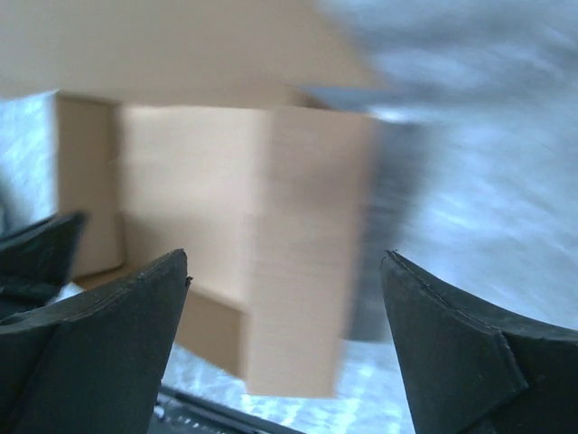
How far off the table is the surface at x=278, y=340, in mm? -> 72 mm
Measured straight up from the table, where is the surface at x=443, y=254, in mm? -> 0 mm
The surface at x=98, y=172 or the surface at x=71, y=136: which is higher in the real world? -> The surface at x=71, y=136
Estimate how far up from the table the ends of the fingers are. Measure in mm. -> 122 mm
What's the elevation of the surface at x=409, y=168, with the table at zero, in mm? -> 0 mm
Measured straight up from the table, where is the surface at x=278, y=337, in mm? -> 72 mm
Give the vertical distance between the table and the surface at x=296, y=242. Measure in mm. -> 70 mm
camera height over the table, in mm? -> 245 mm
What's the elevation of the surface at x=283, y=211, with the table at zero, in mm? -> 74 mm
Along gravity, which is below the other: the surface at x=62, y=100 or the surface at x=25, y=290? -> The surface at x=62, y=100
